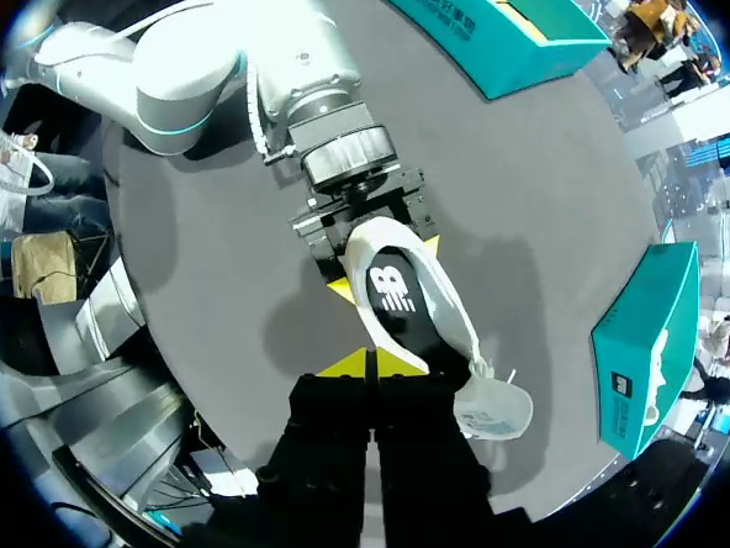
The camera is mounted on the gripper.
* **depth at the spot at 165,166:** 11.1 inches.
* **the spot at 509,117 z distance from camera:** 11.4 inches.
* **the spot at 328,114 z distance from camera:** 7.1 inches.
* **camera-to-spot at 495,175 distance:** 11.7 inches.
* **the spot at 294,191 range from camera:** 11.5 inches.
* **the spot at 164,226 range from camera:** 11.3 inches.
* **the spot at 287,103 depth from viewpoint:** 7.0 inches.
